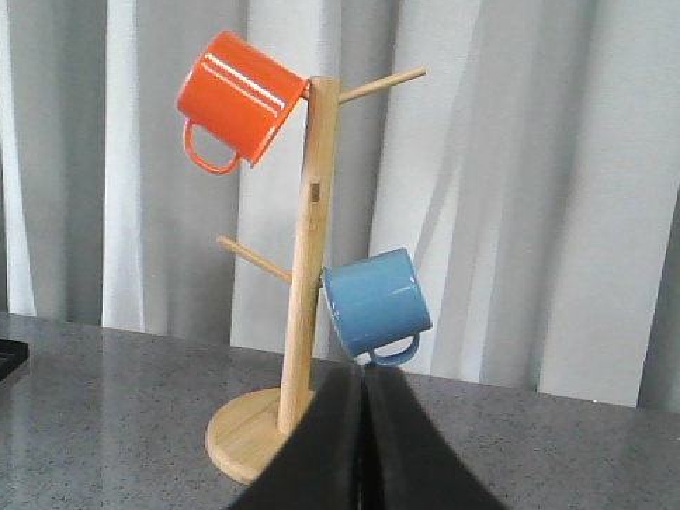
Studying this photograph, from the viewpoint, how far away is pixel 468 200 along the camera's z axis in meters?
0.63

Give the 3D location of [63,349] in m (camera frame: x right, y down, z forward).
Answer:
(-0.265, 0.090, 0.679)

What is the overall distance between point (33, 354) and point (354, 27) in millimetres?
431

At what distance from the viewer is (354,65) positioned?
25.78 inches

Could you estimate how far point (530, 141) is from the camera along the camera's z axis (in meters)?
0.62

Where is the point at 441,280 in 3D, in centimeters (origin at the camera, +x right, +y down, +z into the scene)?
(9.8, 2.4, 65.8)

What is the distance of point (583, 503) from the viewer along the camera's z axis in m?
0.52

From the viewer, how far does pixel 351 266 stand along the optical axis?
1.707ft

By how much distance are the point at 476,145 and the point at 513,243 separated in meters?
0.10

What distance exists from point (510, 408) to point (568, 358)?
77 mm

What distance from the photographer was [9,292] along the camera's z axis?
29.50 inches

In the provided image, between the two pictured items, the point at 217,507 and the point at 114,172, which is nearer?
the point at 217,507

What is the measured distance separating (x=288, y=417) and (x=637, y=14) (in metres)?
0.43

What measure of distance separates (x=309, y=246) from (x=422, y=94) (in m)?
0.20

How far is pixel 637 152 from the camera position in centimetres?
58.1

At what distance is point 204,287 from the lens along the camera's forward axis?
2.450 ft

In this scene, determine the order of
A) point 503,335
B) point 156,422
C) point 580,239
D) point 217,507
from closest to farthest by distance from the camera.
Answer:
point 217,507
point 156,422
point 580,239
point 503,335

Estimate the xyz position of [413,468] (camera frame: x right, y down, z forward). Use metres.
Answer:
(0.009, 0.025, 0.081)

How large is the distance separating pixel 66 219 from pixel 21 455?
29.1 centimetres

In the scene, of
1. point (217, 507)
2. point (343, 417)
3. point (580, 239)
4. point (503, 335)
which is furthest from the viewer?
point (503, 335)

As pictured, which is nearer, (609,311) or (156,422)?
(156,422)

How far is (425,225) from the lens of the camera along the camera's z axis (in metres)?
0.64

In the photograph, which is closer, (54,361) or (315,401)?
(315,401)
